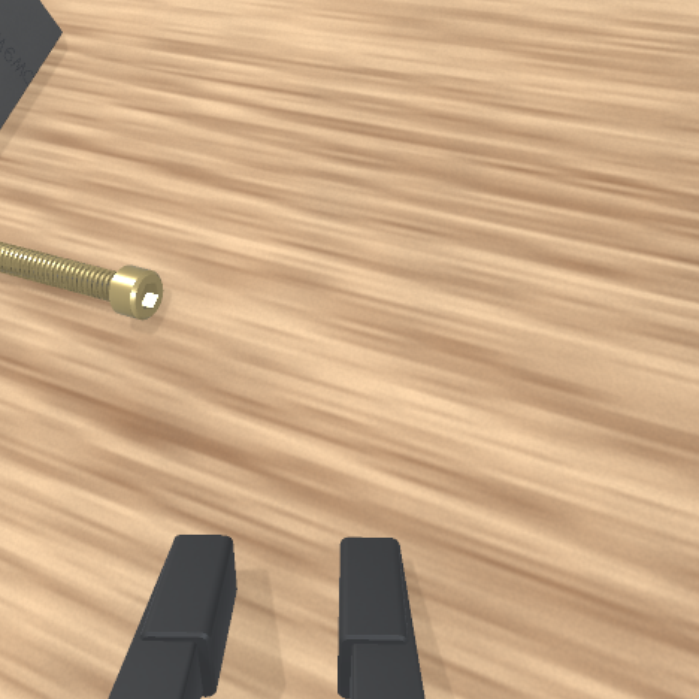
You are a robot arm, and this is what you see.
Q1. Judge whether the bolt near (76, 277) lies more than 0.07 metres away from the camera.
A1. Yep

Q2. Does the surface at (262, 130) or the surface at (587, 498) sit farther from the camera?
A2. The surface at (262, 130), it's more distant.

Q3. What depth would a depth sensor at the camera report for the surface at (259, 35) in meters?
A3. It's about 0.188 metres away.

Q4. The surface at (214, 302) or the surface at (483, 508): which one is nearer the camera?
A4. The surface at (483, 508) is closer.

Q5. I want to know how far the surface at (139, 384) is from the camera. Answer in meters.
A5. 0.151 metres.

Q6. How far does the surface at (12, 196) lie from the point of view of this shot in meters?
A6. Roughly 0.182 metres from the viewpoint.

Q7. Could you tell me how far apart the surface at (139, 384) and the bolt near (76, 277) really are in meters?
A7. About 0.031 metres.

